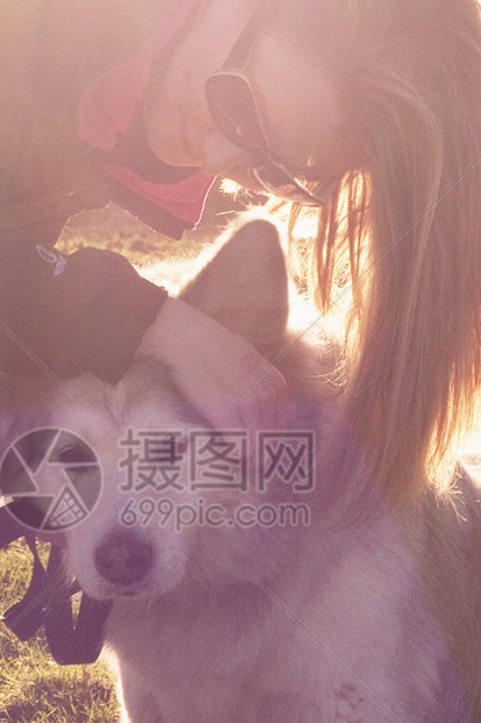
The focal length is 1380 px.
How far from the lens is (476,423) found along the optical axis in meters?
2.80

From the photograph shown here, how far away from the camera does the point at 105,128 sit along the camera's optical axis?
8.66 ft

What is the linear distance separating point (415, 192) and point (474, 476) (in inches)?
45.9

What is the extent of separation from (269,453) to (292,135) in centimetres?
66

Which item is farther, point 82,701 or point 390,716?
point 82,701

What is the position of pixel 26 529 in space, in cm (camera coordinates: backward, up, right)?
(-279, -34, -44)

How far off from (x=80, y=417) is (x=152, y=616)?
513mm

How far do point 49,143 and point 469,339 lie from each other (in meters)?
0.88

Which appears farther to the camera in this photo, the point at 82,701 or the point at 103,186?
the point at 82,701

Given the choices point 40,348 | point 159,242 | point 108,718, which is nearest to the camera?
point 40,348

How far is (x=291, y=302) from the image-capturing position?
3.00 metres

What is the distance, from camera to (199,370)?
106 inches

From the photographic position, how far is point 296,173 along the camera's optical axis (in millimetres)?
2749

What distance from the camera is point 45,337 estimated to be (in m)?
2.38

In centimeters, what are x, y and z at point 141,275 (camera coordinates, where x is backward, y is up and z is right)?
(-286, 18, -20)

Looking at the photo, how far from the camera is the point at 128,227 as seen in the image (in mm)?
21096

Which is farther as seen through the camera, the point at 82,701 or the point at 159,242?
the point at 159,242

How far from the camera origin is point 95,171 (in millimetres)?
2781

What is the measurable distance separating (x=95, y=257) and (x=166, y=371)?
416 mm

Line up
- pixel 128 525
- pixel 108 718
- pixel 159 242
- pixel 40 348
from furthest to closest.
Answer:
pixel 159 242 > pixel 108 718 > pixel 128 525 > pixel 40 348

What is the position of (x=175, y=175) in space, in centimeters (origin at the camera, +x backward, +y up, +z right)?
(-283, 37, -13)

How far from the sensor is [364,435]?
276 cm

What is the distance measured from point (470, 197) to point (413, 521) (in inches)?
32.3
